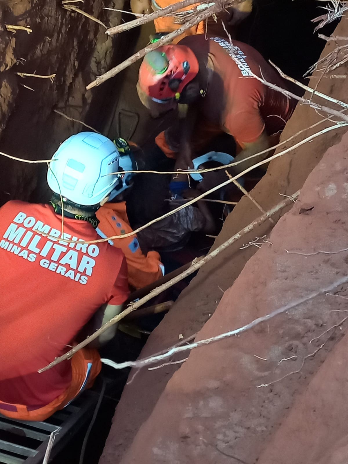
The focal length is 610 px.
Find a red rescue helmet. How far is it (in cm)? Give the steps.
Pixel: (167, 72)
Edges: (143, 91), (192, 51)
Apparent span = sqrt((192 - 143)^2 + (91 - 51)^2) = 63 px
Real span ≈ 24.9 cm
Distance = focal length * real span / apparent span = 610 * 24.9 / 63 = 241.1 cm
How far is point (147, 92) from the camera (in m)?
2.469
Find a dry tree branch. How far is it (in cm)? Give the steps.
Pixel: (172, 283)
Edges: (37, 371), (297, 195)
Apparent span = sqrt((297 - 37)^2 + (371 - 195)^2) = 314 px
Real span ≈ 93.9 cm
Distance = focal length * real span / apparent span = 610 * 93.9 / 314 = 182.4 cm
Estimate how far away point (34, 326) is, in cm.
200.7
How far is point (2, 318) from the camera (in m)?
2.003
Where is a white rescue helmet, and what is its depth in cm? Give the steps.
Pixel: (84, 169)
Edges: (61, 195), (109, 140)
Apparent span = sqrt((109 - 61)^2 + (195 - 140)^2) = 73 px
Real span ≈ 25.9 cm
Distance = focal length * real span / apparent span = 610 * 25.9 / 73 = 216.4 cm
